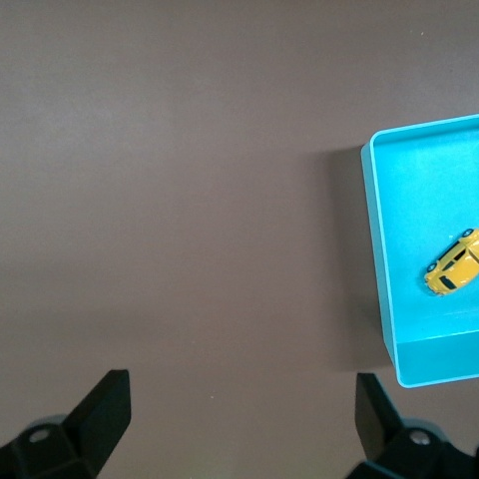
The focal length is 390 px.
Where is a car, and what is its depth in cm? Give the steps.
Location: (454, 269)
Edge pixels: (447, 249), (474, 277)
Size in pixels = sqrt((474 - 447)**2 + (277 - 249)**2) = 39 px
Physical size ~ 5.1 cm
Depth = focal length * physical size / size in pixels = 390 * 5.1 / 39 = 51.0 cm
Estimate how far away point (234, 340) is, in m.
0.590
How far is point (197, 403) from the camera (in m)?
0.611
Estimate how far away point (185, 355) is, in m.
0.596
